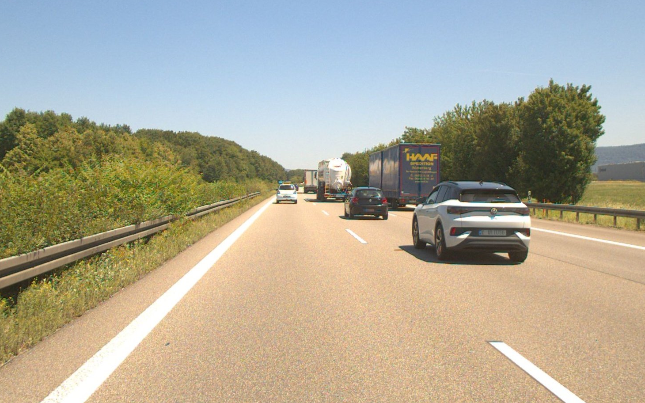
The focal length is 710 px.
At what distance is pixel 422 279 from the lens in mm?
11904

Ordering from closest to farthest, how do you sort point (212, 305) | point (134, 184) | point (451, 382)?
point (451, 382)
point (212, 305)
point (134, 184)

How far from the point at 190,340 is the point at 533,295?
5.40 meters

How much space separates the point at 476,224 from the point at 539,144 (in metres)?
39.8

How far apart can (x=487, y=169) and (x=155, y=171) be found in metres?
47.1

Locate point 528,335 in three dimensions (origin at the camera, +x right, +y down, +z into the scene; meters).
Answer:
(2.12, 1.31, 7.44)

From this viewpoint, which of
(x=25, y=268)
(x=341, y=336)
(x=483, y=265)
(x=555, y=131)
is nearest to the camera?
(x=341, y=336)

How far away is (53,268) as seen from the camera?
29.3ft

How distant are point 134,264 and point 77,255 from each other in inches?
69.8

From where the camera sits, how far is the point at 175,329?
7532 millimetres

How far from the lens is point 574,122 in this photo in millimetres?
47596

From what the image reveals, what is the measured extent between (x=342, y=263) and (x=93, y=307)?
628cm

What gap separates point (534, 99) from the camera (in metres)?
50.8

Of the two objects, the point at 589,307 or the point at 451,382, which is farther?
the point at 589,307

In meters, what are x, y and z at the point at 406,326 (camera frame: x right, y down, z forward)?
(0.92, 1.31, 7.90)

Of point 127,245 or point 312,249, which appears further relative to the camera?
point 312,249

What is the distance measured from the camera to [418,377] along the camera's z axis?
5.77 meters

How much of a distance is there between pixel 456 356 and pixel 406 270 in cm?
662

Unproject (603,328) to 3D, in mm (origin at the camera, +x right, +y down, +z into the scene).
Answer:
(3088, 1326, 7965)

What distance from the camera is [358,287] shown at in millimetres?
10782

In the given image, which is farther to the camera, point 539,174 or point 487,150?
point 487,150

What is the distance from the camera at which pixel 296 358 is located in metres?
6.38

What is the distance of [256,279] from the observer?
37.9ft
